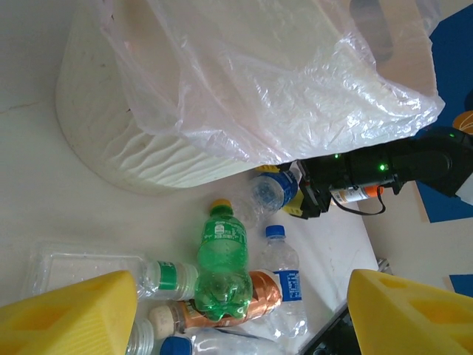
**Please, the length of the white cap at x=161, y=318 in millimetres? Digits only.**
31

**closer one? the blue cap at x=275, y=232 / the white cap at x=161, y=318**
white cap

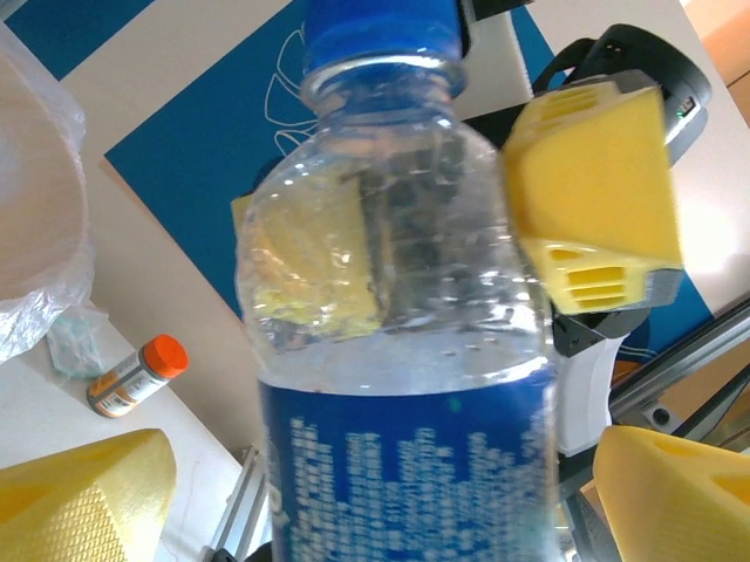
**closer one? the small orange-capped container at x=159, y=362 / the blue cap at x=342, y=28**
blue cap

